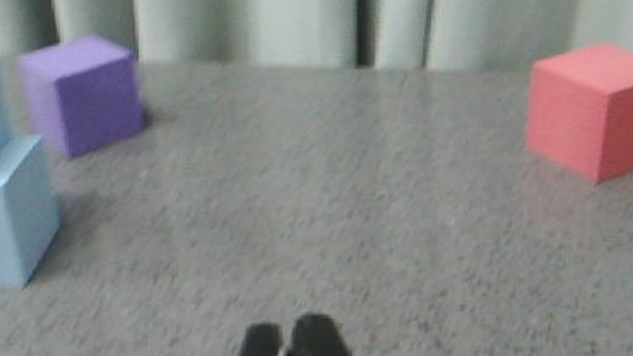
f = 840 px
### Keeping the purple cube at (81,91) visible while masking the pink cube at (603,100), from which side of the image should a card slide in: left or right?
right

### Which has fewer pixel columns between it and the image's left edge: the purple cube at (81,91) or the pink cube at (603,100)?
the purple cube

